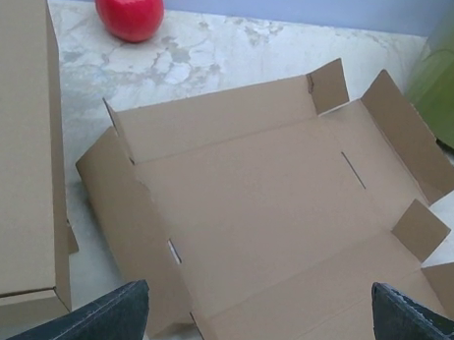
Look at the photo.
Should someone push the red ball leftward, as the camera sees it, to bring it within the gripper's reach?
a. yes
b. no
b. no
Is the pixel column number of the red ball higher than that of the image's centre column?
a. no
b. yes
a. no
